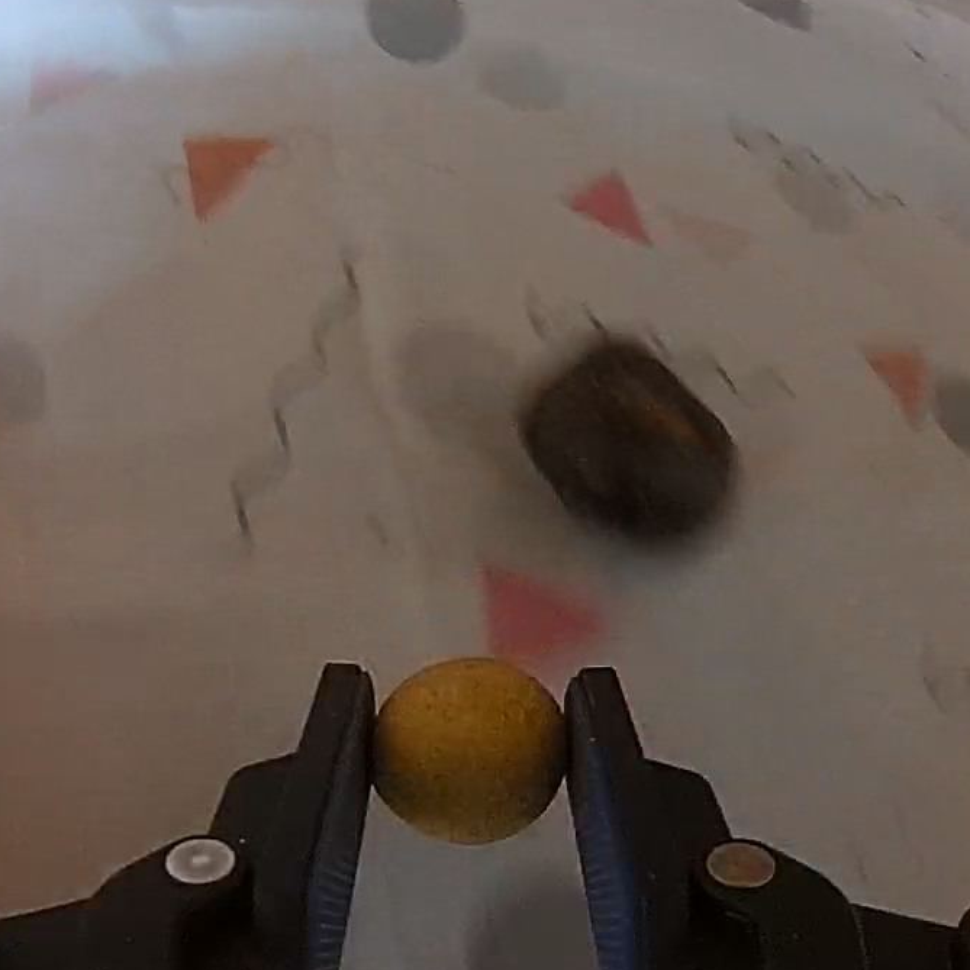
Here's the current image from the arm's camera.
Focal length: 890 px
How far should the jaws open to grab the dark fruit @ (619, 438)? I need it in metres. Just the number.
0.040

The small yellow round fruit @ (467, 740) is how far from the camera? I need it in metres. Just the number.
0.100

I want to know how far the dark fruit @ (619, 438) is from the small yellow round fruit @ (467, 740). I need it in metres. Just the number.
0.078

